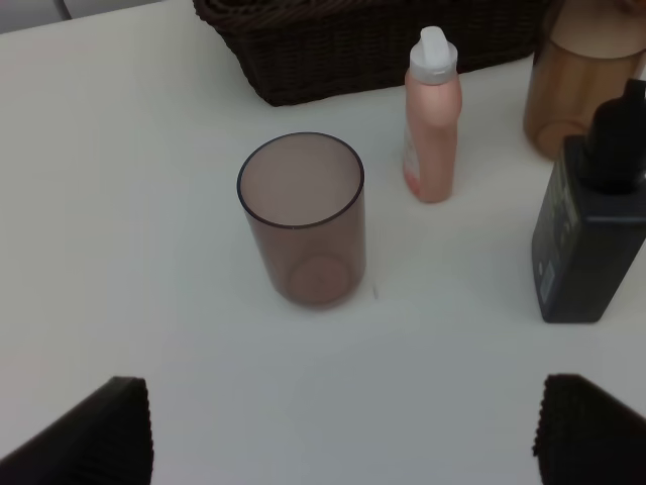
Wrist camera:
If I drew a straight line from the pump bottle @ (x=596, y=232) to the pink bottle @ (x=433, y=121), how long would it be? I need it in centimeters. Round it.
12 centimeters.
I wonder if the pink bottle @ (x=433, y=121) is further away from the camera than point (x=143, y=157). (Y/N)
N.
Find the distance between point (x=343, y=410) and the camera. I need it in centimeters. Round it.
37 centimeters.
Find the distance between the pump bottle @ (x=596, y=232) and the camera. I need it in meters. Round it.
0.31 meters.
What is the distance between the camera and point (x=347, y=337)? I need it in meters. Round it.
0.40 meters.
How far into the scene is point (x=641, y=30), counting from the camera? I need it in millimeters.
385 millimeters.
